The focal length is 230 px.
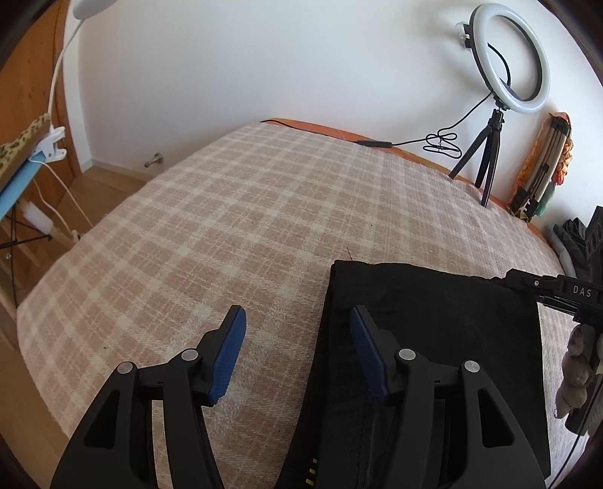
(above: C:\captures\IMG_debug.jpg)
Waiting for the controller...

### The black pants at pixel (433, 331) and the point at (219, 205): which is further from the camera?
point at (219, 205)

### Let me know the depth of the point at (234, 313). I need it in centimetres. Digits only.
10.5

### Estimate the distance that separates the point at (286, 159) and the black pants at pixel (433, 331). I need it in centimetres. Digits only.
28.0

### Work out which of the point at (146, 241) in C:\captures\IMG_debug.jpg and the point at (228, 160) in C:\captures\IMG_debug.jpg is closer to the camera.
point at (146, 241) in C:\captures\IMG_debug.jpg

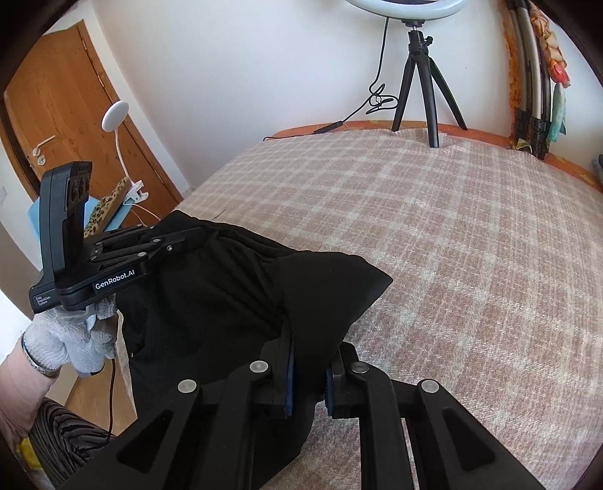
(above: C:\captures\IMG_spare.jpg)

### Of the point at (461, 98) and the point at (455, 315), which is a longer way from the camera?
point at (461, 98)

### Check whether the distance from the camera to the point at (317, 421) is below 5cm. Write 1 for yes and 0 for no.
0

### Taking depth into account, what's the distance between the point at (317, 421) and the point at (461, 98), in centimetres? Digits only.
51.7

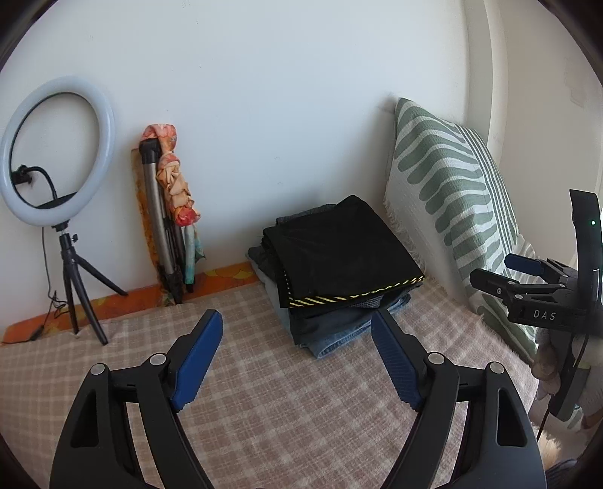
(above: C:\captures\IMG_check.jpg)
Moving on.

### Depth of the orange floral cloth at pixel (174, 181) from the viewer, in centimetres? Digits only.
31.3

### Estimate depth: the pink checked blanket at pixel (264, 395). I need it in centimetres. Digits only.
26.8

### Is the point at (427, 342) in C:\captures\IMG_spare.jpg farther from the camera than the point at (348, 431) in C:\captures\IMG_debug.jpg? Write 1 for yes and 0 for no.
1

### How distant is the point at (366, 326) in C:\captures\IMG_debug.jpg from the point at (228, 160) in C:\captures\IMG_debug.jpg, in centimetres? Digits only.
28.9

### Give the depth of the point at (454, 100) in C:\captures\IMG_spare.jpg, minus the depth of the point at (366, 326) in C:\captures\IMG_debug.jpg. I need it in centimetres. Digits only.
19.2

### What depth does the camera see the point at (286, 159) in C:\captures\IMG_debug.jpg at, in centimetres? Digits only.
31.3

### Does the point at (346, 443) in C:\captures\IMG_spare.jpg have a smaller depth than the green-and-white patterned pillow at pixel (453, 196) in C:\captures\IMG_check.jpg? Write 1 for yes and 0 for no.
1

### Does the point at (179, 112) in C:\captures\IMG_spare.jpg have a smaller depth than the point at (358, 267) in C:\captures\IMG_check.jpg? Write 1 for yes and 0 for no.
0

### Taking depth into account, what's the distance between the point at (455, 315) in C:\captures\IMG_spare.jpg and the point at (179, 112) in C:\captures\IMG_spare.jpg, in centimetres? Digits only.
126.7

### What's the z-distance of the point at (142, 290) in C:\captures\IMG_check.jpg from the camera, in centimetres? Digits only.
42.2

